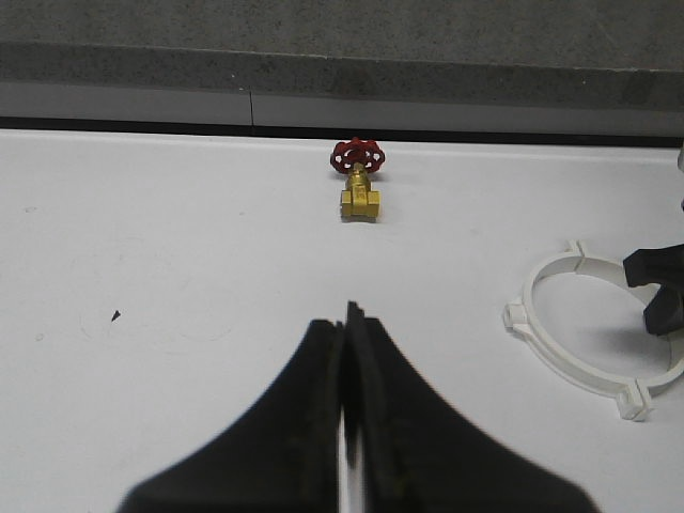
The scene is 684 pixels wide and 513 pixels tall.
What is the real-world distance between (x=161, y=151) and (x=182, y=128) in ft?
0.127

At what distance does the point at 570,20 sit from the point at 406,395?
59.0 cm

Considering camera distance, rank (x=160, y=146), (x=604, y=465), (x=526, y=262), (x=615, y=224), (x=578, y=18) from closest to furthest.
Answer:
(x=604, y=465) → (x=526, y=262) → (x=615, y=224) → (x=160, y=146) → (x=578, y=18)

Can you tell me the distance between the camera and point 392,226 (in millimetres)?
477

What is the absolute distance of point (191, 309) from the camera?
40.2 centimetres

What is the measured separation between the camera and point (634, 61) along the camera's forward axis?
50.8cm

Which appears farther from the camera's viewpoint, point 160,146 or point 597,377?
point 160,146

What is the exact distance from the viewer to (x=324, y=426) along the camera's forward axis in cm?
7.5

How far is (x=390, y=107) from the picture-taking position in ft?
1.780

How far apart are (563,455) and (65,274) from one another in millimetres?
386

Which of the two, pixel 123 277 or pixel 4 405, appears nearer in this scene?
pixel 4 405

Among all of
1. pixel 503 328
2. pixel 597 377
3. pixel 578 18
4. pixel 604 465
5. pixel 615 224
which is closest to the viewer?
pixel 604 465

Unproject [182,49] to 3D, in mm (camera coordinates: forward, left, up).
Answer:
(482, 147, 167)

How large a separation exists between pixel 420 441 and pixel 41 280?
42.1cm

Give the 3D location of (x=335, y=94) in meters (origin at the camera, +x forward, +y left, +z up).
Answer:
(0.521, 0.008, 0.137)

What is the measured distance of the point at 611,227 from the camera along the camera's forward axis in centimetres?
49.0

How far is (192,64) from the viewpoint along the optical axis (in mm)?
492

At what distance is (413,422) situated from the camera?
7.6 cm

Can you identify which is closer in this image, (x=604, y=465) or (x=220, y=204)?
(x=604, y=465)

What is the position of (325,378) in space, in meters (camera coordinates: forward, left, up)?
(0.091, 0.003, -0.025)

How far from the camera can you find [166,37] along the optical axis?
0.493 m

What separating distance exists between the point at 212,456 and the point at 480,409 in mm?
326

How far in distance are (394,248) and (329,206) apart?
0.249ft
